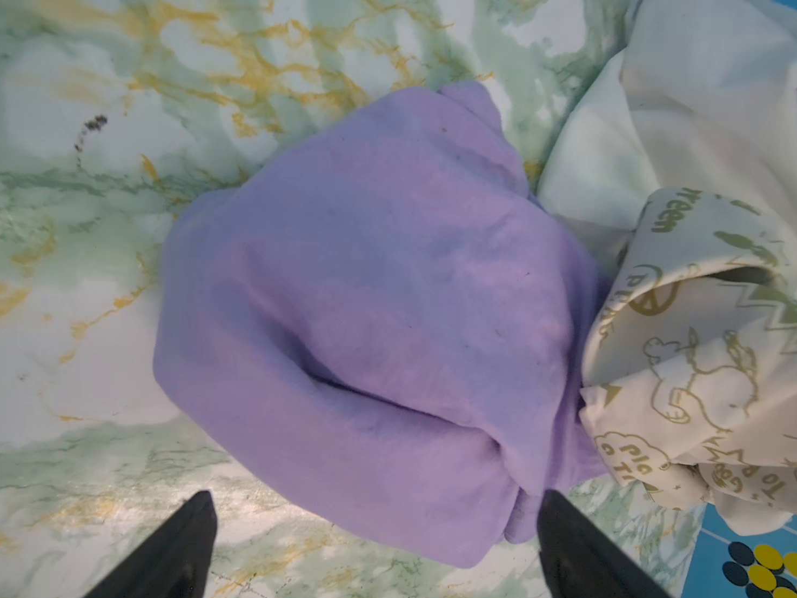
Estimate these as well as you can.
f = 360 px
[request] How far from the tips of my gripper is the lavender cloth at (379,309)?
[reply] 6.4 cm.
[request] How far the fingers are from the cream cloth at (725,413)?
[reply] 18.0 cm.
